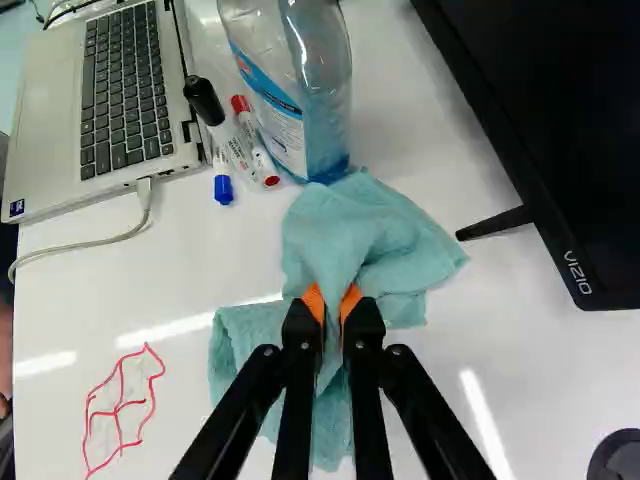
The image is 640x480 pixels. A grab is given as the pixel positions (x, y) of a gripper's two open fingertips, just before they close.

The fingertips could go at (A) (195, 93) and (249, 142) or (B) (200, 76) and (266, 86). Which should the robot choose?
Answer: A

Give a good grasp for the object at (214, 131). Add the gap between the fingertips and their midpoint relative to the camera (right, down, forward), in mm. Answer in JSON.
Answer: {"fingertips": [[193, 143], [241, 99]], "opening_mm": 48, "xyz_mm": [-80, -92, 171]}

